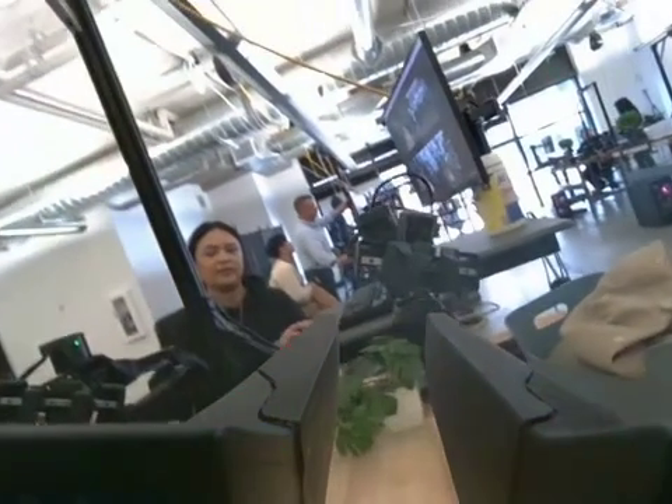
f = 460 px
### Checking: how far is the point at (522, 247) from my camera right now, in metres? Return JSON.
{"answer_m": 1.044}

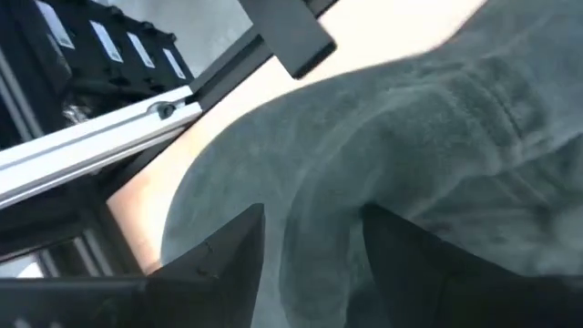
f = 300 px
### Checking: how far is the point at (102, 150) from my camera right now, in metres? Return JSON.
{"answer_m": 0.158}

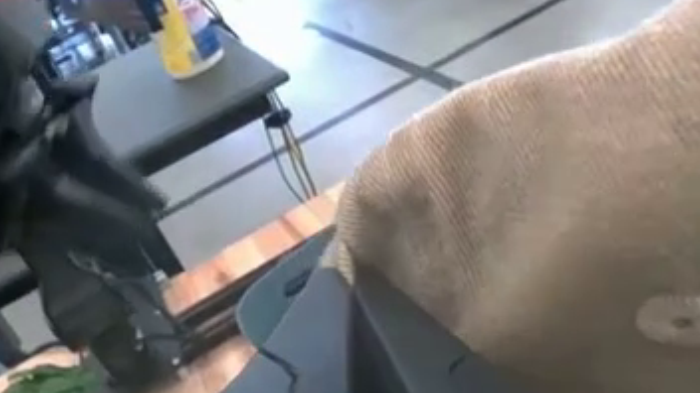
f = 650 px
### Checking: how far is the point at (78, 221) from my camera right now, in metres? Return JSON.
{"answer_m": 0.325}

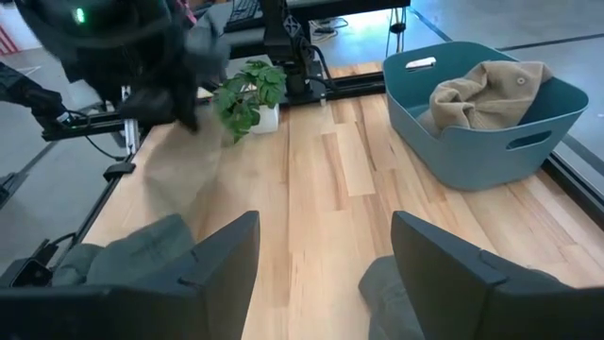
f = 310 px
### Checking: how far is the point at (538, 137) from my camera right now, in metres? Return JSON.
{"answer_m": 0.381}

